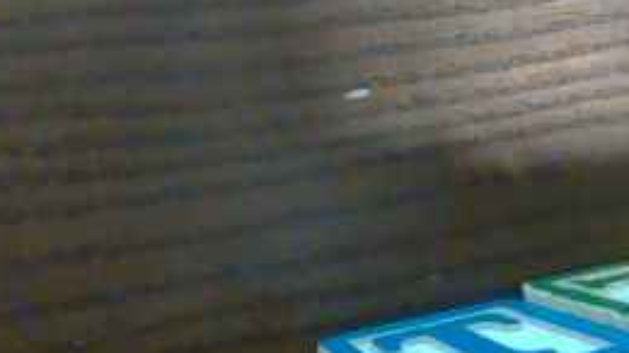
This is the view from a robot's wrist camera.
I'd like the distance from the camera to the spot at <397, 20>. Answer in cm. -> 10.4
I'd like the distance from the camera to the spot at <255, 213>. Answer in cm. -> 9.8
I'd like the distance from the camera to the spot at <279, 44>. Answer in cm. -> 9.9
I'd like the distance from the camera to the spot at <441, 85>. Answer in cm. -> 10.6
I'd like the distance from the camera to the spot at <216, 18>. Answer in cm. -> 9.6
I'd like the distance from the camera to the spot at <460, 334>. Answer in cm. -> 9.3
